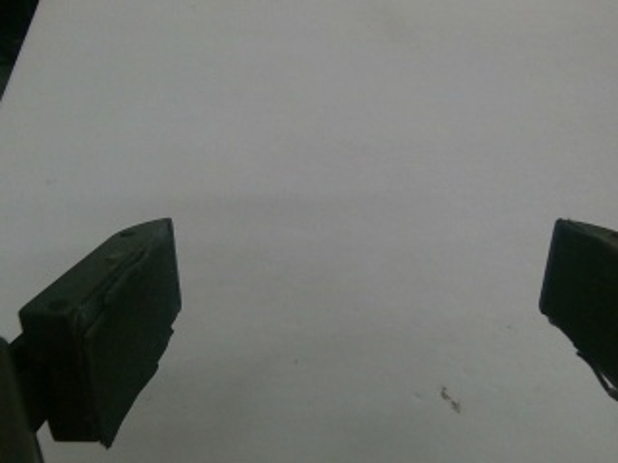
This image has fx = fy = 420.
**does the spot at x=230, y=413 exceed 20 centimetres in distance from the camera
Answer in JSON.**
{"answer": false}

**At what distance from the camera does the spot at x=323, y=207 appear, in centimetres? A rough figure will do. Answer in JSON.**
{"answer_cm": 17}

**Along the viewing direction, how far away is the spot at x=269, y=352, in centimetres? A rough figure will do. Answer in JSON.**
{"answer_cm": 13}

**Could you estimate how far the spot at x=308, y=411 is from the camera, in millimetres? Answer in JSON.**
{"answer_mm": 119}

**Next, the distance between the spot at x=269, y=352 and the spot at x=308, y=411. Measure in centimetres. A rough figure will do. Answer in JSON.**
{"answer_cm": 2}

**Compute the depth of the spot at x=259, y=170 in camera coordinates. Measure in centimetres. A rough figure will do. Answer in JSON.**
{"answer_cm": 18}

